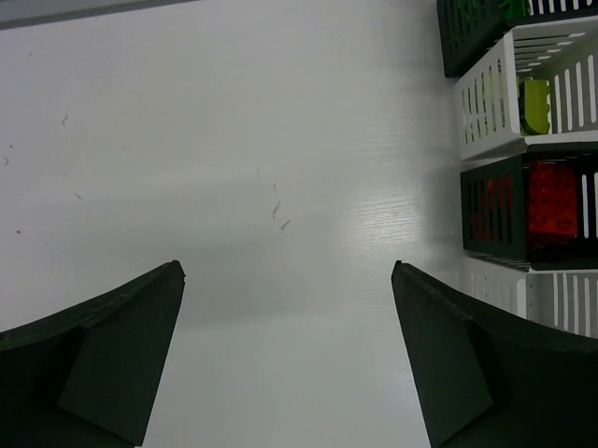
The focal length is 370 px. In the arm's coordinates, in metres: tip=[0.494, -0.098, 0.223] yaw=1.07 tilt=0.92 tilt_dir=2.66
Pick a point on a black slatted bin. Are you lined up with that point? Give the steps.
Black slatted bin: pixel (472, 23)
Spot straight below the gripper: (301, 254)
Gap right in the image: about 0.137 m
Gap up in the image: about 0.180 m
Image right, in the arm's axes = (cos(yaw), sin(yaw)) = (cos(1.07), sin(1.07)) = (0.480, 0.877)
Image up, in the arm's axes = (-sin(yaw), cos(yaw)) = (-0.877, 0.480)
Move = gap right * image right + gap up * image up = 0.137 * (0.480, 0.877) + 0.180 * (-0.877, 0.480) = (-0.092, 0.207) m
Goal = tip + move = (0.494, -0.098) + (-0.092, 0.207) = (0.402, 0.109) m
Length of the move = sqrt((-0.092)^2 + 0.207^2) = 0.227 m
Lined up (within 0.02 m)? 0.227 >= 0.02, so no
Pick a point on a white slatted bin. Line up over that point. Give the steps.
White slatted bin: pixel (557, 51)
Spot straight below the gripper: (301, 254)
Gap right in the image: about 0.206 m
Gap up in the image: about 0.161 m
Image right, in the arm's axes = (cos(yaw), sin(yaw)) = (cos(1.07), sin(1.07)) = (0.480, 0.877)
Image up, in the arm's axes = (-sin(yaw), cos(yaw)) = (-0.877, 0.480)
Move = gap right * image right + gap up * image up = 0.206 * (0.480, 0.877) + 0.161 * (-0.877, 0.480) = (-0.042, 0.258) m
Goal = tip + move = (0.494, -0.098) + (-0.042, 0.258) = (0.452, 0.160) m
Length of the move = sqrt((-0.042)^2 + 0.258^2) = 0.261 m
Lined up to begin with (within 0.02 m)? 0.261 >= 0.02, so no
